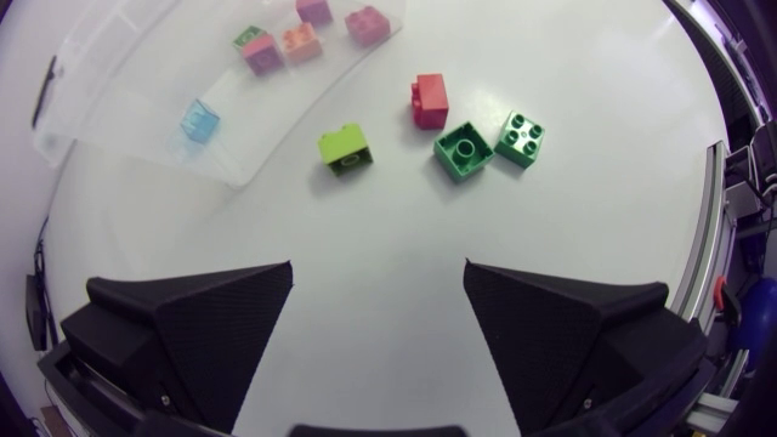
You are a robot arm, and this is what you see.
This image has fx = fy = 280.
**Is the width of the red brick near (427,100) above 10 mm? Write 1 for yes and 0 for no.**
1

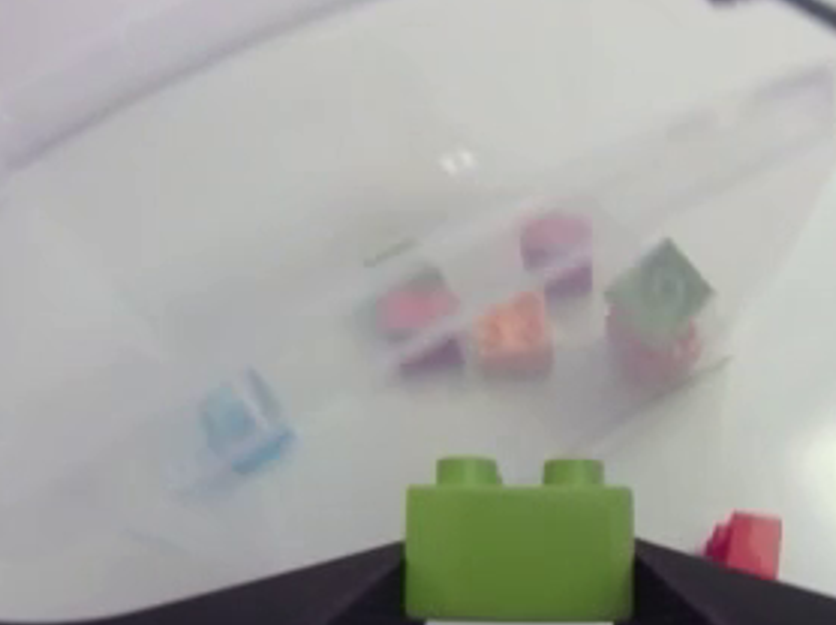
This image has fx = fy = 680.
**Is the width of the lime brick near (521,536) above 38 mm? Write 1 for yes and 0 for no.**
0

